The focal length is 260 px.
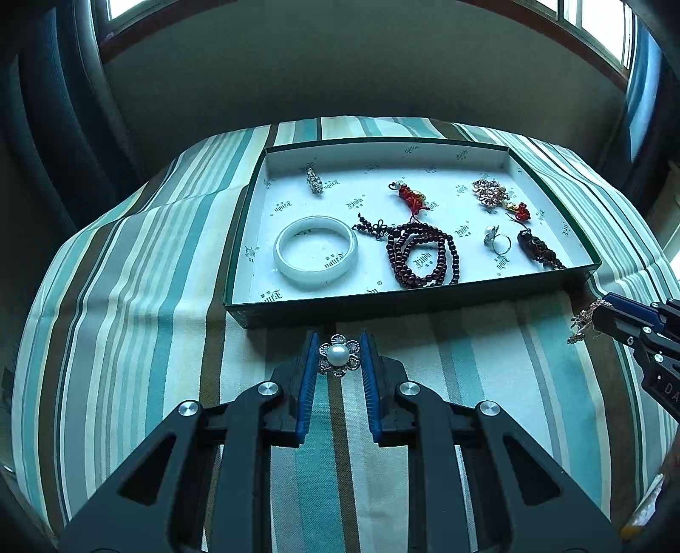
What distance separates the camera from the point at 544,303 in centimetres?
17.5

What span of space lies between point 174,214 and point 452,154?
35.1cm

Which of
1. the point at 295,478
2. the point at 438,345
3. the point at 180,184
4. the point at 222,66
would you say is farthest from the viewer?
the point at 222,66

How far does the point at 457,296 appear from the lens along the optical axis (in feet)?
0.527

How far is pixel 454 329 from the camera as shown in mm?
170

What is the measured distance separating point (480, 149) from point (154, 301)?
40.9 cm

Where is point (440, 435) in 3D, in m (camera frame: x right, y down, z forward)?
(0.026, 0.042, 0.056)

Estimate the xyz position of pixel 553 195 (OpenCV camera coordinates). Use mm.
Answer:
(244, -92, 216)

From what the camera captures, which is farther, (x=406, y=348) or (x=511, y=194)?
(x=511, y=194)

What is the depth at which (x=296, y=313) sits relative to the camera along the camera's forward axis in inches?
6.30

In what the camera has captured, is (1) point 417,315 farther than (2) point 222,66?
No

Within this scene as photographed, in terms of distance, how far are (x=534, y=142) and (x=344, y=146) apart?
50.2 centimetres

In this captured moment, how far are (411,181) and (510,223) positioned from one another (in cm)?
12.0

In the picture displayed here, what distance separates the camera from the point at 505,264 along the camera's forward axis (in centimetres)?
20.0

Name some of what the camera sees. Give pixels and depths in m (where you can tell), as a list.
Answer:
- silver ring (498,240)
- white bangle (315,252)
- green tray (425,304): 0.167 m
- pearl (338,355): 0.118 m
- dark pendant (537,249): 0.196 m
- red tassel charm (410,198): 0.239 m

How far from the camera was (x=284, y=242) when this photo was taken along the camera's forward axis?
0.216 m

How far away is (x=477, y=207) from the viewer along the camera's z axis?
9.69 inches

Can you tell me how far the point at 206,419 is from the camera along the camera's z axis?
6.6 cm
